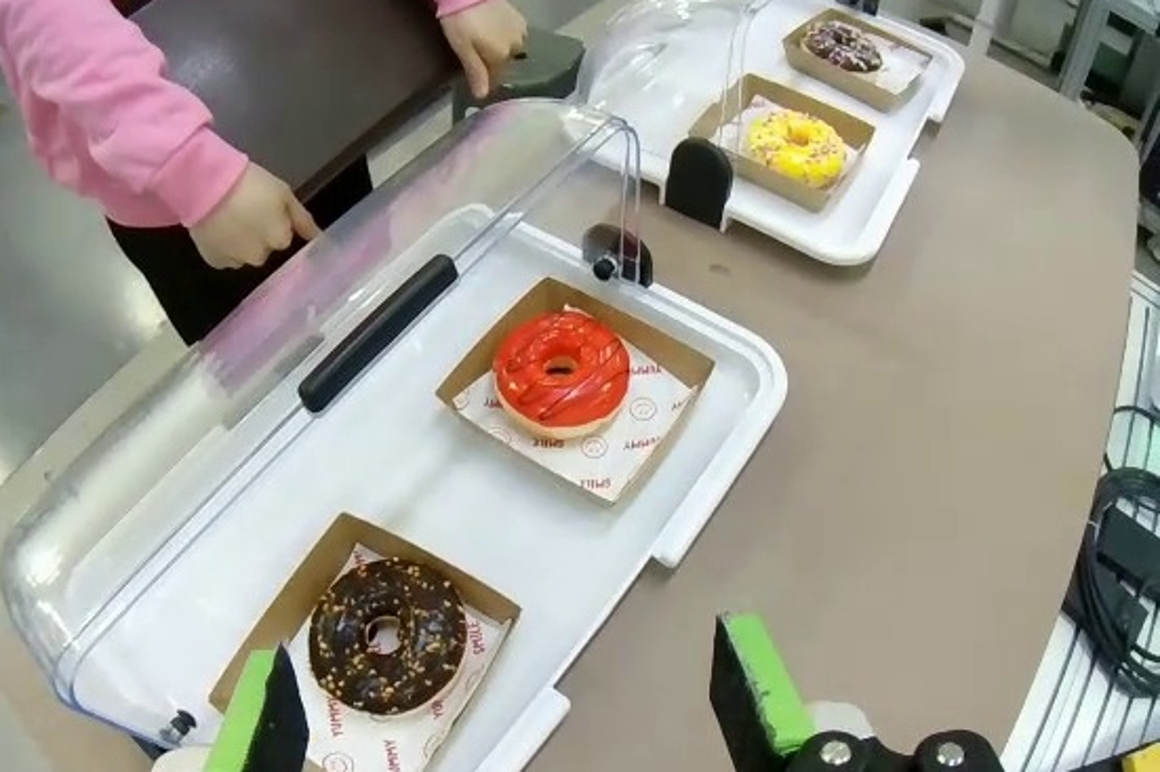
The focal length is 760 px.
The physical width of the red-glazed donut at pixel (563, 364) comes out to 91 mm.
